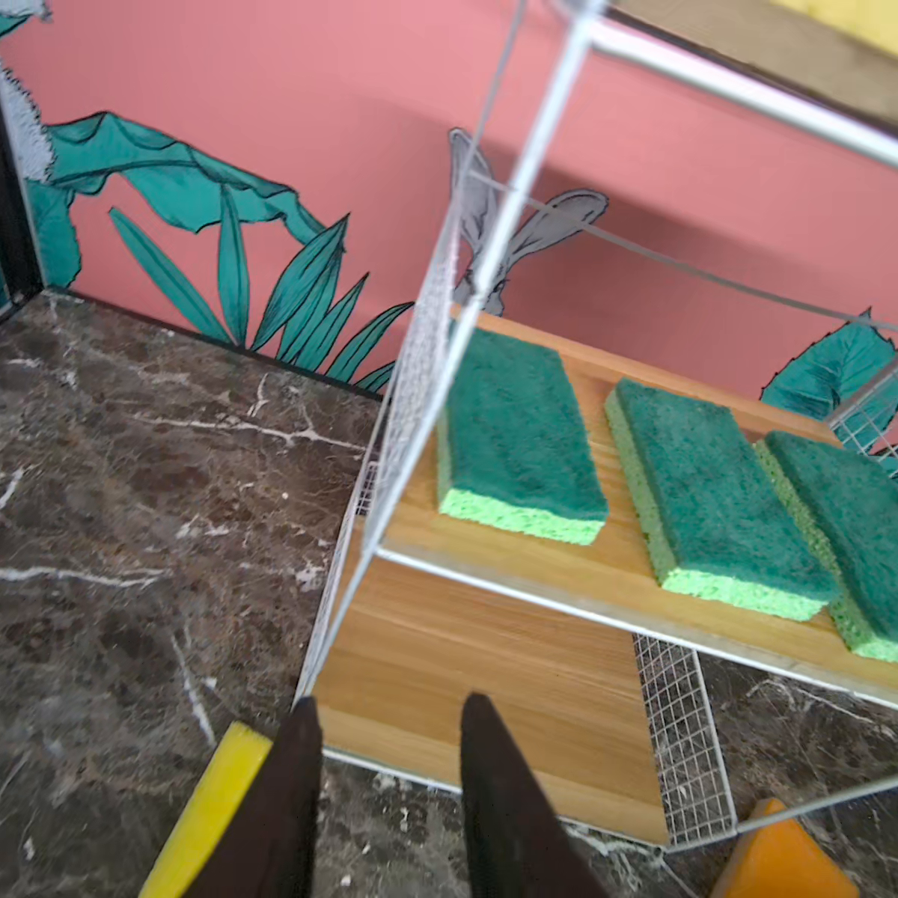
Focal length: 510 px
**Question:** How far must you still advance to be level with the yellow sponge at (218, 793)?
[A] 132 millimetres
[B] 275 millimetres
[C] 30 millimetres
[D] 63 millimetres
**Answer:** [A]

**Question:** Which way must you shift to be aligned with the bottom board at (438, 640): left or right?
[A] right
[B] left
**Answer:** [A]

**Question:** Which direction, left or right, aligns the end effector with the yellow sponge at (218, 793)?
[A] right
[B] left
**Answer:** [B]

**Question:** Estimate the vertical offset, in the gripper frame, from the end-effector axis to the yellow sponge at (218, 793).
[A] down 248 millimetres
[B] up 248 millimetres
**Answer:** [A]

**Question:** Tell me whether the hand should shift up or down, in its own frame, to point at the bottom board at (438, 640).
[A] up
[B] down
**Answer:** [B]

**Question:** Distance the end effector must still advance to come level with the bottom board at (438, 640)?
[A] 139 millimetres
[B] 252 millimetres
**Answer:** [B]

